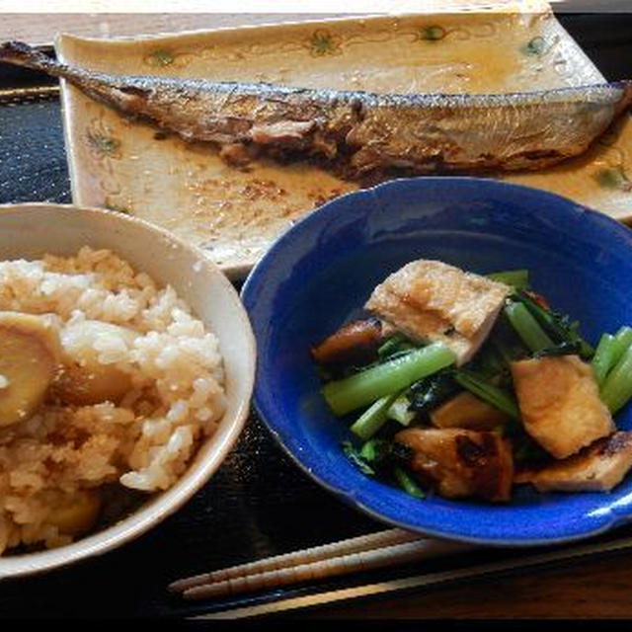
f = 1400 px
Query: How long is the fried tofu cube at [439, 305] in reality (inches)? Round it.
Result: 2 inches
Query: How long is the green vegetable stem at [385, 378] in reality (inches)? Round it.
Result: 2 inches
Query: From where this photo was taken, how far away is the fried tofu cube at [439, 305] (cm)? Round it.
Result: 53 centimeters
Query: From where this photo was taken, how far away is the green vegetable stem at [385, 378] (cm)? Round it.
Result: 52 centimeters
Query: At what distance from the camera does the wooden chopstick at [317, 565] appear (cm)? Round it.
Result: 49 centimeters
